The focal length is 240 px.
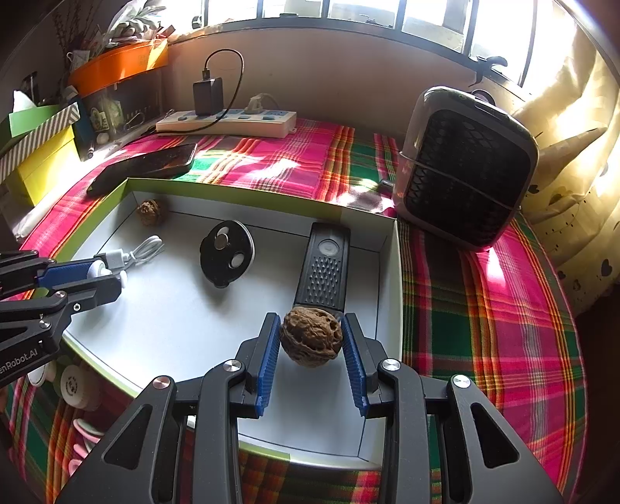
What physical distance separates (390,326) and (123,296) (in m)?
0.178

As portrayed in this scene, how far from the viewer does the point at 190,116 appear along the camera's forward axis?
0.335 metres

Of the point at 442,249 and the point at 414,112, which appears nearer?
the point at 414,112

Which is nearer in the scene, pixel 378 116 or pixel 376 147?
pixel 376 147

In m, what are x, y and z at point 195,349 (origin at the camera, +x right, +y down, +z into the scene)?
(-0.066, 0.052, 0.121)

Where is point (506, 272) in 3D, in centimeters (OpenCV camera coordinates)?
(21.0, 1.3, 18.7)

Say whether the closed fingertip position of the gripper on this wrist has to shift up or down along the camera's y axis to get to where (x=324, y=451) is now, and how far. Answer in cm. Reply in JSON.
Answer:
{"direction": "down", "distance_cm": 6.0}

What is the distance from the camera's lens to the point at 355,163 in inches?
11.36

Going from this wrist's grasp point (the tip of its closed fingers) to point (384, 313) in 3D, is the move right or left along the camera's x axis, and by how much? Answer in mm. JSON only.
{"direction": "right", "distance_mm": 44}

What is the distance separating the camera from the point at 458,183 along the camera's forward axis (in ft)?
0.509

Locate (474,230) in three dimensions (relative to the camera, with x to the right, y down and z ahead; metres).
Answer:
(0.145, -0.026, 0.170)

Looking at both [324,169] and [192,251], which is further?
[324,169]

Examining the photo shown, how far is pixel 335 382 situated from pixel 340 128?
15.95 inches

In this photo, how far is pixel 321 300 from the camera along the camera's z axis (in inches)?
4.91

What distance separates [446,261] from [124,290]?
0.859 feet

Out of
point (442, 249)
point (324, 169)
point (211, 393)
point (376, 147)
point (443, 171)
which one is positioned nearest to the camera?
point (211, 393)

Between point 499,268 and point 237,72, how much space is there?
1.889 feet

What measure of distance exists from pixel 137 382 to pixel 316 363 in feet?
0.350

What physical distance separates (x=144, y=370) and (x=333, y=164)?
0.933ft

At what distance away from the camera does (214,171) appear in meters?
0.243

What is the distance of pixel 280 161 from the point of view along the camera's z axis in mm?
266

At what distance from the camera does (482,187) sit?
0.145 metres

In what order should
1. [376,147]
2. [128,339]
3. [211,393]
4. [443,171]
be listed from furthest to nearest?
1. [376,147]
2. [443,171]
3. [128,339]
4. [211,393]

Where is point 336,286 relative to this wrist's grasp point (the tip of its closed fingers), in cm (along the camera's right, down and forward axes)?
(1.5, -2.2, 0.2)

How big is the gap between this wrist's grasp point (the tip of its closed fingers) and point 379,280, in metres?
0.063

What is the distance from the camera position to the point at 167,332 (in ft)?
0.408

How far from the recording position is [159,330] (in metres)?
0.124
